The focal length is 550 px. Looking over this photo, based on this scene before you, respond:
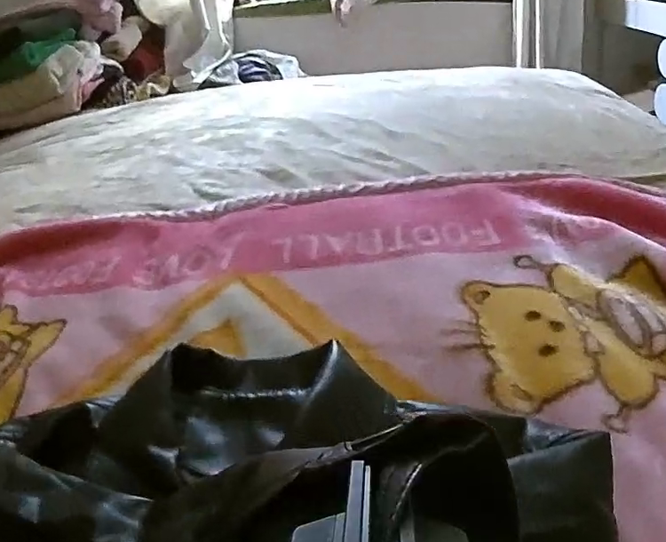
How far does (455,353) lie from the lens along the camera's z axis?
0.387m

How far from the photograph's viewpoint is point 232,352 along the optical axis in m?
0.429

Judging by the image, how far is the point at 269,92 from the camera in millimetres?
1412

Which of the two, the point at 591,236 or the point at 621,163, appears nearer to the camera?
the point at 591,236

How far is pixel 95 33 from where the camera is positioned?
1.916 metres

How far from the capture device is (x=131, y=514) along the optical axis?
0.250m

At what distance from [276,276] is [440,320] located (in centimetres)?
17.3

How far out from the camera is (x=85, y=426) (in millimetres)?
338

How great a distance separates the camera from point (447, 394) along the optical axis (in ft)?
1.153

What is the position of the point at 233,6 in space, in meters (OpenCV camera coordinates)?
(-0.522, -1.354, 2.520)

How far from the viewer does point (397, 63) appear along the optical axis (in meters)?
2.603

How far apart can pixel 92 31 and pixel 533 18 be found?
1937mm

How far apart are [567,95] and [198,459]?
1.171 m

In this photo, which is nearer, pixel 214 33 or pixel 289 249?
pixel 289 249

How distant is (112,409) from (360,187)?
42.8 centimetres

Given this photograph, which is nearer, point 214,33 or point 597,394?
point 597,394

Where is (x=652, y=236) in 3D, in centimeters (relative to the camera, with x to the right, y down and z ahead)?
(32.2, -4.4, 48.8)
